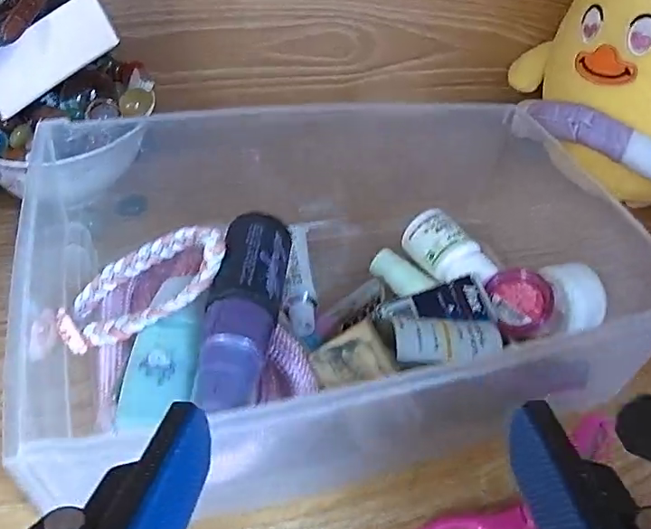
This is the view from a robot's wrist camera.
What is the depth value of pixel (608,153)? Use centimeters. around 30.7 centimeters
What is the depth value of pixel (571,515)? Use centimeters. around 7.5 centimeters
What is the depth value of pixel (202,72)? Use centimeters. around 34.6 centimeters
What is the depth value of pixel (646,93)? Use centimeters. around 30.0 centimeters
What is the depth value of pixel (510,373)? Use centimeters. around 16.6 centimeters
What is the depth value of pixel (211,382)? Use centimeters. around 16.2 centimeters
